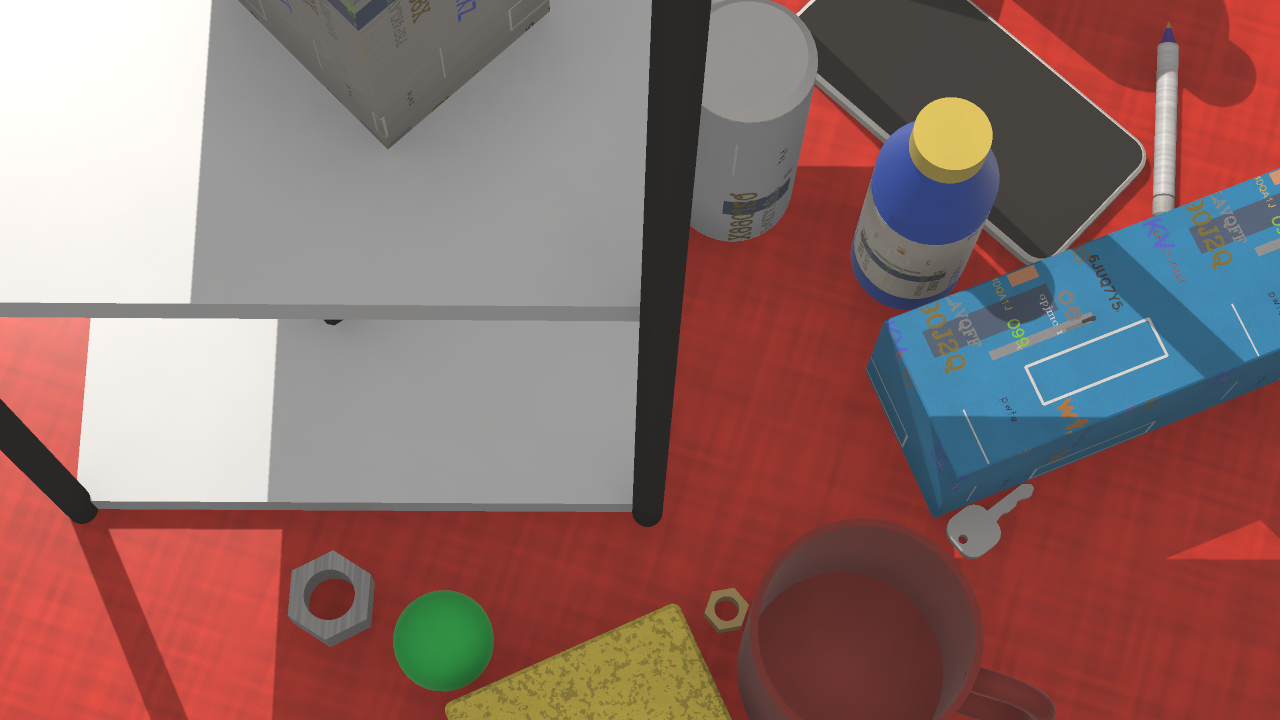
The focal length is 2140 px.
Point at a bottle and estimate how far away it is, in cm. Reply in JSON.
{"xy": [926, 205], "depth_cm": 83.1}
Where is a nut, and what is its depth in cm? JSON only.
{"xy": [734, 599], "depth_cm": 88.1}
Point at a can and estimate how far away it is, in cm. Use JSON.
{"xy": [751, 117], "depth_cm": 81.2}
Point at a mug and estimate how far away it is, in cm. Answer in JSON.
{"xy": [872, 634], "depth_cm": 88.1}
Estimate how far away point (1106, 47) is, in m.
0.968
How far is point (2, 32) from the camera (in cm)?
67.5
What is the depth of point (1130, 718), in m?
0.875
